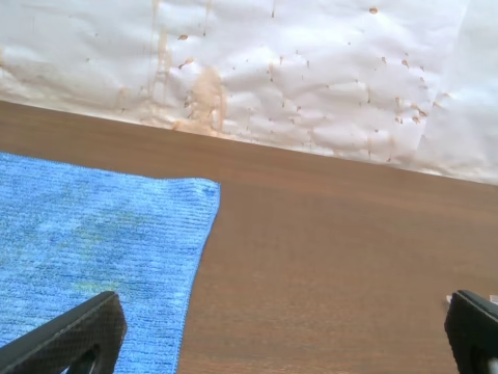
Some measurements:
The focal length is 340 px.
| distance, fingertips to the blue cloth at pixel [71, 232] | 12.7 inches. |
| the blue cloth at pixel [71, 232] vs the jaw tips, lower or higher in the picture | Higher. |
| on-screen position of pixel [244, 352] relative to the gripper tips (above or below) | Below. |
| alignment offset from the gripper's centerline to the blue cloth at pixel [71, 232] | 8.8 inches left / 4.7 inches down. |
